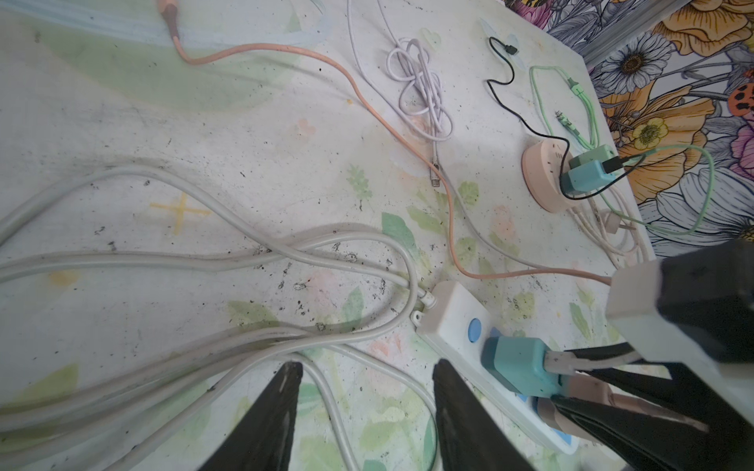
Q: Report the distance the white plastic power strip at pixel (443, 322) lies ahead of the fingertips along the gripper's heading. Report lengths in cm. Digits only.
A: 9.7
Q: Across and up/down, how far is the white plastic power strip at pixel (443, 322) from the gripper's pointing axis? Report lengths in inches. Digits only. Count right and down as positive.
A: +2.5, +2.9
